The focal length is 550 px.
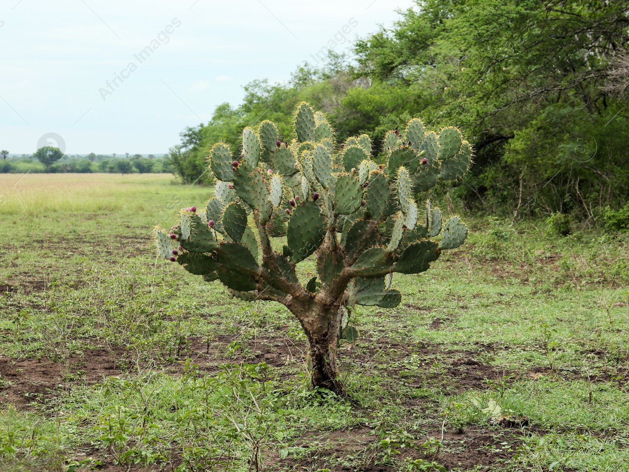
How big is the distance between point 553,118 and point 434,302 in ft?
21.6

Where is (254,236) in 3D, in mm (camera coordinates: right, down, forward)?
(-479, 0, 4397)

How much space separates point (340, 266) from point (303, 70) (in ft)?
126

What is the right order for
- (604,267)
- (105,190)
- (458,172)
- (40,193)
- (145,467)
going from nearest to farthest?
1. (145,467)
2. (458,172)
3. (604,267)
4. (40,193)
5. (105,190)

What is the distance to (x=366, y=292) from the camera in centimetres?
432

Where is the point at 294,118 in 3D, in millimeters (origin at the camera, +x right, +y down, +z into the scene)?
(-173, -1028, 4817)

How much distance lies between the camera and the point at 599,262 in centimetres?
853

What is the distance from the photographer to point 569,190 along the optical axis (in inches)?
482

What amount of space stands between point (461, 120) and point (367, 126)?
772 cm

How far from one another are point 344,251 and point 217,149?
3.89 feet

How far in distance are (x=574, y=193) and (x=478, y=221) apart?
2.27 metres

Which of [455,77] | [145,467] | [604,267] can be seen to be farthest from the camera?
[455,77]

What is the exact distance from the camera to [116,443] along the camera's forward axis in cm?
312

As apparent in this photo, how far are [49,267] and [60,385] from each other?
5.26 metres

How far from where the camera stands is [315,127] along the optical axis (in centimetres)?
477

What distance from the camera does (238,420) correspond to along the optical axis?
3.45 m

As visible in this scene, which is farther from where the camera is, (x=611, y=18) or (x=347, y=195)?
(x=611, y=18)

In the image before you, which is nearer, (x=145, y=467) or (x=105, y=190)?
(x=145, y=467)

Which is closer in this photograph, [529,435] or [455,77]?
[529,435]

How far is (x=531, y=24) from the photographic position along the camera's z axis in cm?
1025

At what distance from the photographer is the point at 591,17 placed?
408 inches

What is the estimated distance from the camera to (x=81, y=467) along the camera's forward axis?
295cm

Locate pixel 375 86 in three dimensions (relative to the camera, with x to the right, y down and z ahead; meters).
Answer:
(2.25, -5.51, 20.30)
